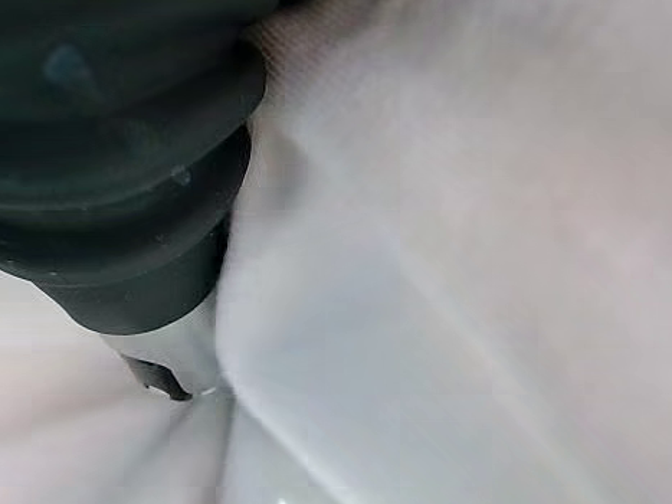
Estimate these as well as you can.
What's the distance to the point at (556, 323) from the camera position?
It's 70 mm away.
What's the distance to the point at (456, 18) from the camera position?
It's 68 mm away.
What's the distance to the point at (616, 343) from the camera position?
It's 69 mm away.
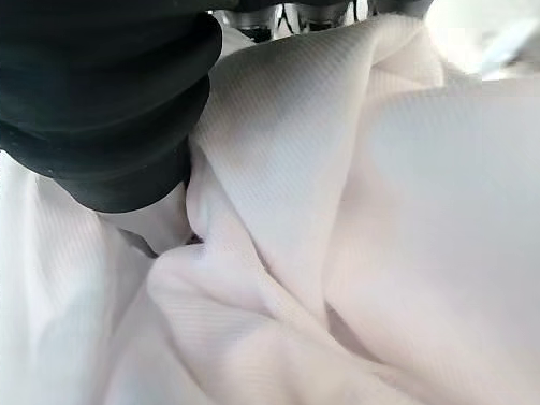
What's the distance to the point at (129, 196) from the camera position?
It's 71 mm away.
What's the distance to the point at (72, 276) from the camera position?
It's 82 mm away.
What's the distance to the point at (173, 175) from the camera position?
It's 75 mm away.
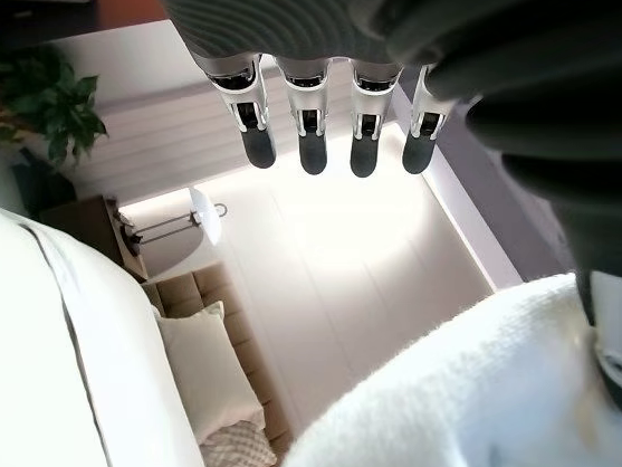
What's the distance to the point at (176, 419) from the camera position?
It's 1246 mm away.
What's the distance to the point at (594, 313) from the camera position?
It's 104 mm away.
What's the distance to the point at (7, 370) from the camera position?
It's 640 mm away.
